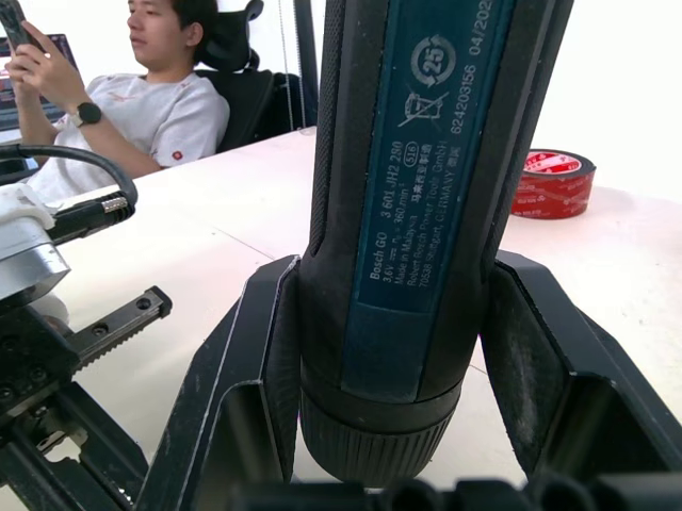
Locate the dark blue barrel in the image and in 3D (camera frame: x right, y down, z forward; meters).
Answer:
(427,202), at (0.013, -0.007, 0.064)

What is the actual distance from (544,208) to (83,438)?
17.35 inches

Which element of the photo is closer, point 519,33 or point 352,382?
point 519,33

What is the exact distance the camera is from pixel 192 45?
3.372 feet

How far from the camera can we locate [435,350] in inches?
3.03

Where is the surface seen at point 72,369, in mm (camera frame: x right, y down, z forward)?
(-100, 44, 153)

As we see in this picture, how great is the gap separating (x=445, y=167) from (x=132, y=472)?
0.485ft

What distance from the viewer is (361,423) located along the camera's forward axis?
3.37 inches

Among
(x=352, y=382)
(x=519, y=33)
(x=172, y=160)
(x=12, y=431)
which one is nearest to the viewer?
(x=519, y=33)

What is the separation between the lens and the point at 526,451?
0.219ft

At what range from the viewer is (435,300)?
7.1 cm

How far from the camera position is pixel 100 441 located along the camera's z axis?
144 millimetres

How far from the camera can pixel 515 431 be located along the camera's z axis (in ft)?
0.228

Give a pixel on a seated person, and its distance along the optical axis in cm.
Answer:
(137, 96), 102.0 cm

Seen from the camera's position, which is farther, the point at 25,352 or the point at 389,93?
the point at 25,352

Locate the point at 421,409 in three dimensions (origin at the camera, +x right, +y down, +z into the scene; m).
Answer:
(0.016, 0.032, 0.084)

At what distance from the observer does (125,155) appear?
0.891 meters

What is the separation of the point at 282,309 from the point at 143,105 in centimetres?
109.8
